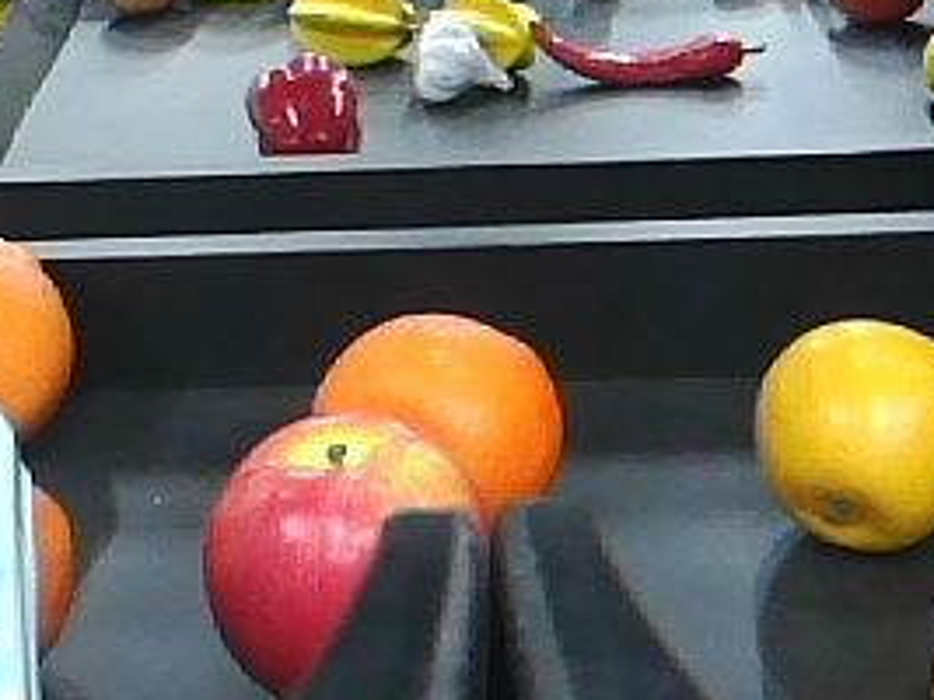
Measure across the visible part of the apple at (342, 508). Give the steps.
Real size ≈ 9.0 cm
Opposite edges: (214, 616), (426, 439)
Size in pixels = √((426 − 214)² + (616 − 439)²) = 276 px
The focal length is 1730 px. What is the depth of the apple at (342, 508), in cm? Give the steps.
Depth = focal length × real size ÷ size in pixels = 1730 × 9.0 ÷ 276 = 56.4 cm
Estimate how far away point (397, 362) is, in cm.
65.7
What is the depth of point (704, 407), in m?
0.781
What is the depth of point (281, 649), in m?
0.550
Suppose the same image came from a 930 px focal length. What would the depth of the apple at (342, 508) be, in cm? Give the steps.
Depth = focal length × real size ÷ size in pixels = 930 × 9.0 ÷ 276 = 30.3 cm
